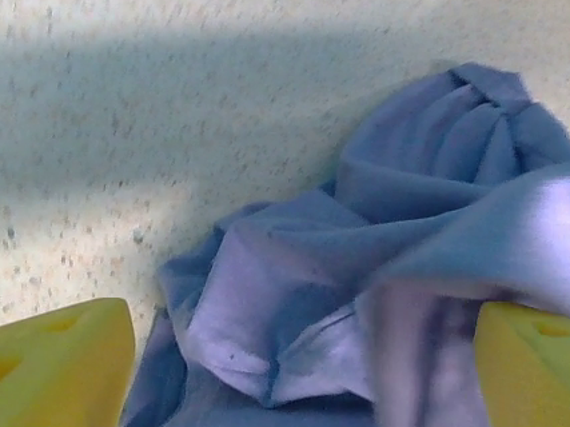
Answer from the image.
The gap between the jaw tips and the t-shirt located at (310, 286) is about 0.14 metres.
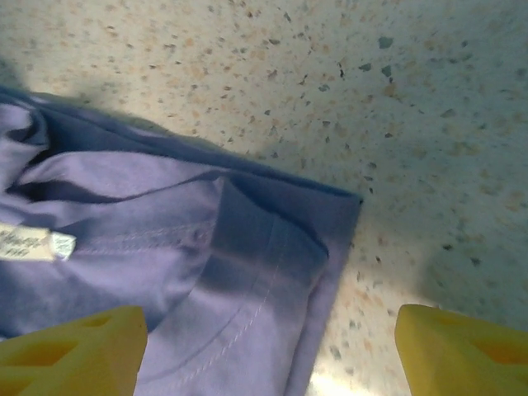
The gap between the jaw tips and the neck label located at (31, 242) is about 0.11 metres.
